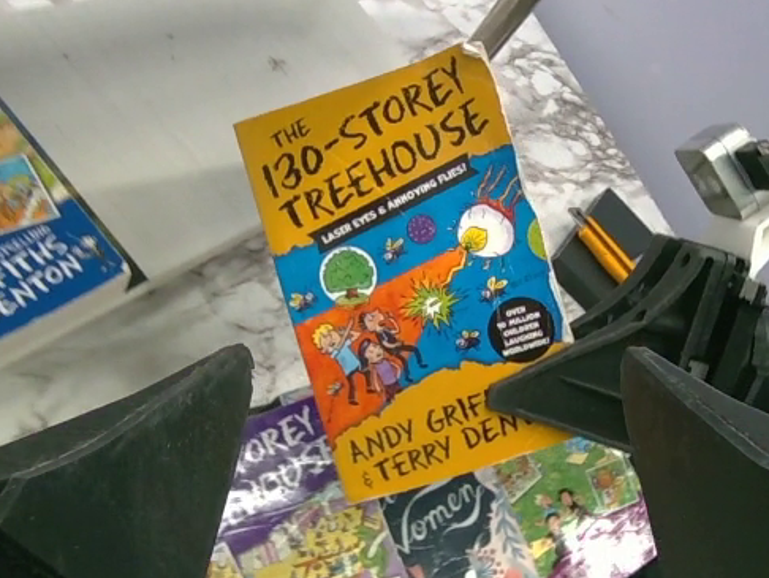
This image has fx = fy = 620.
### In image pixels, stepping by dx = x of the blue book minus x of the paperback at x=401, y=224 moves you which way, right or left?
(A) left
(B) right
(A) left

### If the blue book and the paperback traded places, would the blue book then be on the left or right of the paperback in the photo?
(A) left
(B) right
(B) right

